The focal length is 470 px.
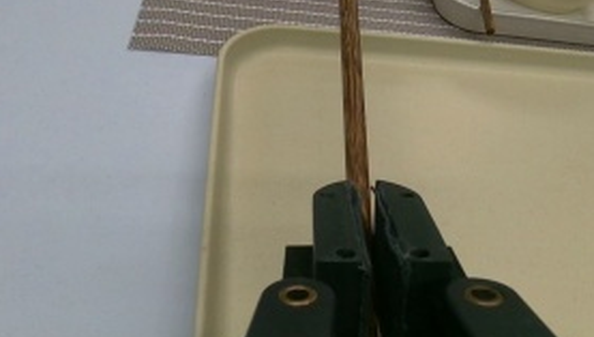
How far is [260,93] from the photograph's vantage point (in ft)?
0.728

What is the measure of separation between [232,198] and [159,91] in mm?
72

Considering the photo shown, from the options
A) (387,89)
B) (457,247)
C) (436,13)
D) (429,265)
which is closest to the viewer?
(429,265)

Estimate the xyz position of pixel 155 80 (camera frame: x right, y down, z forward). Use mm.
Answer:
(-66, -41, 222)

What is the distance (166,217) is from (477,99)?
167mm

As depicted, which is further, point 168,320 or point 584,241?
point 584,241

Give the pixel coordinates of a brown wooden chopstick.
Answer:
[352, 89]

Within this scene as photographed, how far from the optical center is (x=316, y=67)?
9.50 inches

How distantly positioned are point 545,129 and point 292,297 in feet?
0.682

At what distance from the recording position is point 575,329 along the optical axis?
158 millimetres

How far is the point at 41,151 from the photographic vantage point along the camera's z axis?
0.185 m

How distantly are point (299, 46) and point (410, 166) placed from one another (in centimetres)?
9.0

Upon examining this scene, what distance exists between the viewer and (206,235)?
0.151 meters

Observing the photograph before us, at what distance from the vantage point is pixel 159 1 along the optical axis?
270mm

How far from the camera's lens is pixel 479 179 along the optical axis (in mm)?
202

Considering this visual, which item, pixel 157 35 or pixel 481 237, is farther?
pixel 157 35

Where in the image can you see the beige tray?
[547, 153]

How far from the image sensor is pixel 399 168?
0.658 feet

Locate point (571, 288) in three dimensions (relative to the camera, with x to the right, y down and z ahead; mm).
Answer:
(104, 45, 169)
